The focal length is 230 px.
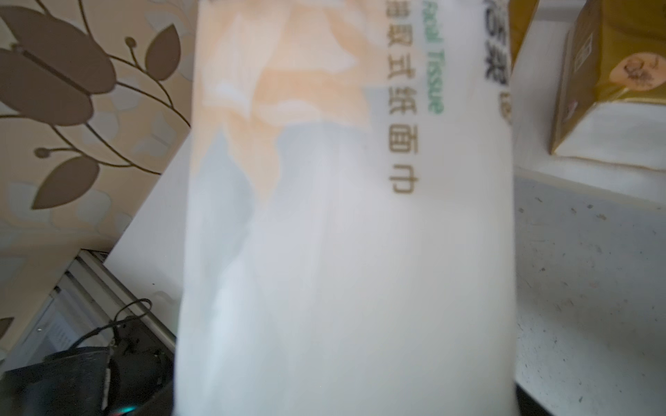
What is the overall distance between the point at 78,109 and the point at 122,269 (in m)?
0.281

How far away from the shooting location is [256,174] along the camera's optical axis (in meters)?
0.054

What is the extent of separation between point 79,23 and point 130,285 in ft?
1.388

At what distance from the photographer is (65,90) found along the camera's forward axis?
0.400 meters

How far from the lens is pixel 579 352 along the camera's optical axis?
234 mm

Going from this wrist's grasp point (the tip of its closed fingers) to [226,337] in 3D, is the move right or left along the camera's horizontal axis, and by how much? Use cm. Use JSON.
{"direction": "left", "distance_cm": 2.5}

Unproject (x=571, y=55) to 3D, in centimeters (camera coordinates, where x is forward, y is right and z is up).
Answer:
(23.5, 23.7, 14.0)

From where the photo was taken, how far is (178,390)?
0.209 feet

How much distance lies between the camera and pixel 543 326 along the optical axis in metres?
0.248

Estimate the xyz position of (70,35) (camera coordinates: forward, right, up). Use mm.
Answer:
(386, -443, 260)

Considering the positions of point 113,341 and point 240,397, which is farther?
point 113,341

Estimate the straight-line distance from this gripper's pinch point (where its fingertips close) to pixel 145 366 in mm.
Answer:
370

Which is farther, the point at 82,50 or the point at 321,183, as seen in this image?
the point at 82,50

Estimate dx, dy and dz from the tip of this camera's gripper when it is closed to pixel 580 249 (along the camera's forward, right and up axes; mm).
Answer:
(166, 273, 2)

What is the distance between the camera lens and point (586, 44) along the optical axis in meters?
0.208

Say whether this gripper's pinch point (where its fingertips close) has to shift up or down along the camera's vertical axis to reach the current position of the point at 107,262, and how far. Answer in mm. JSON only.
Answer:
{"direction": "down", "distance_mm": 53}

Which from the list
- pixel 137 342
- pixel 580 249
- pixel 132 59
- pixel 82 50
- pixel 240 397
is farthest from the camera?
pixel 132 59

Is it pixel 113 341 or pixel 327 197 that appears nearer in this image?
pixel 327 197

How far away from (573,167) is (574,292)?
0.415ft

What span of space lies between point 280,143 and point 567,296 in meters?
0.344

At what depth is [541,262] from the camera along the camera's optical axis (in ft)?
0.875

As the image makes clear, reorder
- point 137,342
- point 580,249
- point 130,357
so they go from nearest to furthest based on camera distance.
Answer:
1. point 580,249
2. point 130,357
3. point 137,342

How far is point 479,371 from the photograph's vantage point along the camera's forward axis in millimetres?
52

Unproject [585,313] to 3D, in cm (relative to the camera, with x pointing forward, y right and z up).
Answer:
(24.2, 25.8, -10.7)

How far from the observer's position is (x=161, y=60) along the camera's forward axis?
509 mm

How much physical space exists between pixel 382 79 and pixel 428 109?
0.013 meters

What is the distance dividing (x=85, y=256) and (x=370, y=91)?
25.99 inches
